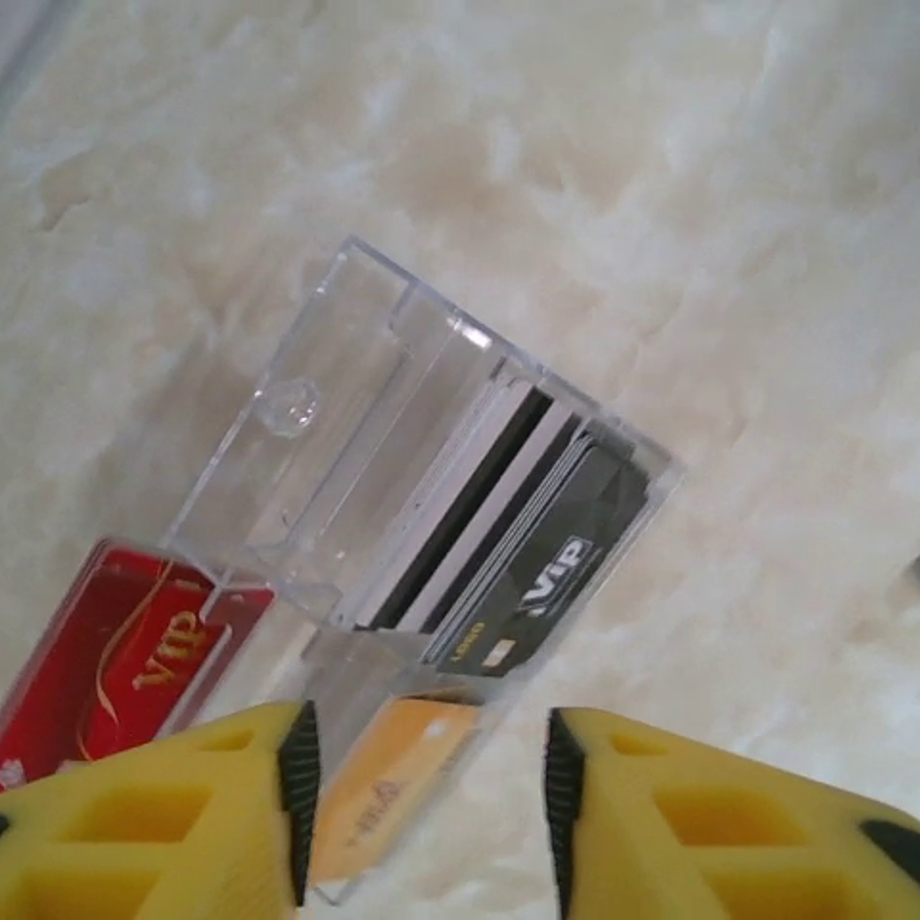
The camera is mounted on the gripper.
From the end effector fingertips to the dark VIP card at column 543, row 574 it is 15 centimetres.
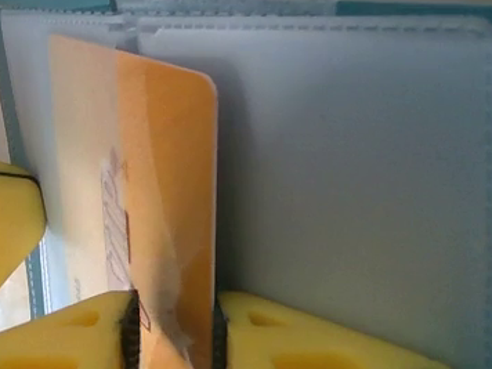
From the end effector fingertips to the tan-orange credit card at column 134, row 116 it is 4 centimetres.
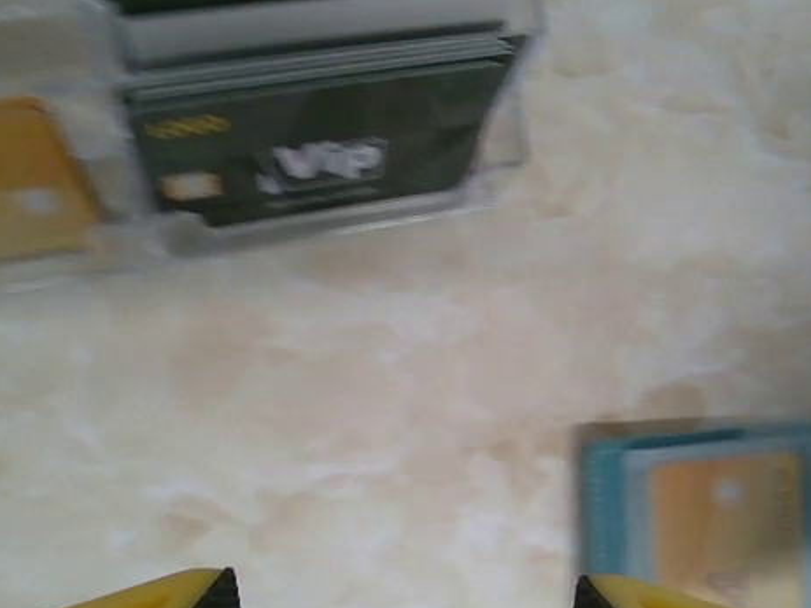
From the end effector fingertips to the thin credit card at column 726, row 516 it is 16 centimetres.
